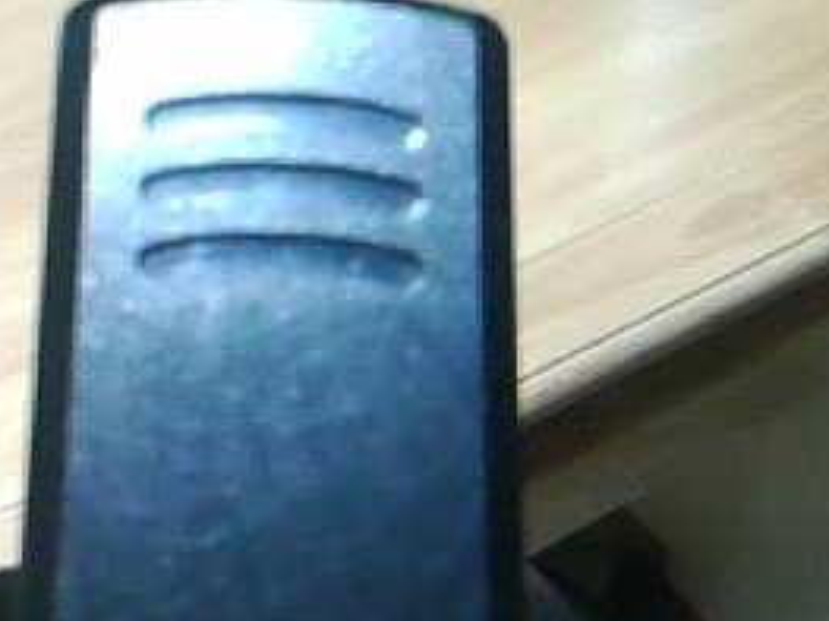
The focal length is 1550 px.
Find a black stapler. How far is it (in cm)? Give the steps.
Location: (272, 386)
Opposite edges: (23, 545), (518, 545)
Apparent size = 518 − 23 = 495 px
Physical size ≈ 3.1 cm
Depth = focal length × physical size / apparent size = 1550 × 3.1 / 495 = 9.7 cm
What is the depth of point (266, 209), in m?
0.103
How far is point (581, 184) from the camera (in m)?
0.529
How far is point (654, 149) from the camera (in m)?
0.540
